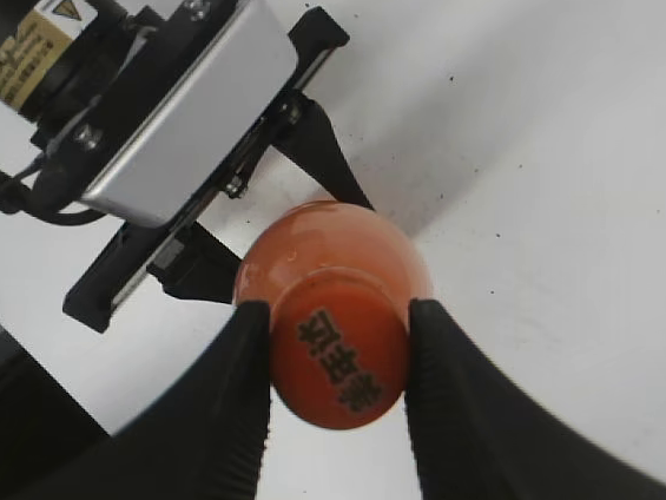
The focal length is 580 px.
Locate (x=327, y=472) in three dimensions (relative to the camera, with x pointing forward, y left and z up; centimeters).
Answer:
(36.3, 0.3, -13.6)

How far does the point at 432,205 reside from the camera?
1.137 feet

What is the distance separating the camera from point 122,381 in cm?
35.9

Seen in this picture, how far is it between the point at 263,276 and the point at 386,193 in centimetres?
20.0

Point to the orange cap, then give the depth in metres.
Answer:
(342,364), 0.113 metres

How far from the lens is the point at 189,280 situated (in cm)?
23.8

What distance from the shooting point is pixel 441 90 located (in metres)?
0.340

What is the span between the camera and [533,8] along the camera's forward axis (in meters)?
0.334

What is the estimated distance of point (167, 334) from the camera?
356mm

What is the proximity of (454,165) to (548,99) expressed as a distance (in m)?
0.068

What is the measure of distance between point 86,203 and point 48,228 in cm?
22.3

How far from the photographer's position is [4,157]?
0.345 meters

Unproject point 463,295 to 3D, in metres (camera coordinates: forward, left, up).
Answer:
(0.352, -0.080, -0.028)

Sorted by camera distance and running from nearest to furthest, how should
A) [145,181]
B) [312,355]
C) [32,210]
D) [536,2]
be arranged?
[312,355]
[145,181]
[32,210]
[536,2]

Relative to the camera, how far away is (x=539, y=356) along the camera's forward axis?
35.5 cm

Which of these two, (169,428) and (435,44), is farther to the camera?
(435,44)

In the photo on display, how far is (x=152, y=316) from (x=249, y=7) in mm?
246

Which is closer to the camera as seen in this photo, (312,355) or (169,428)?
(169,428)
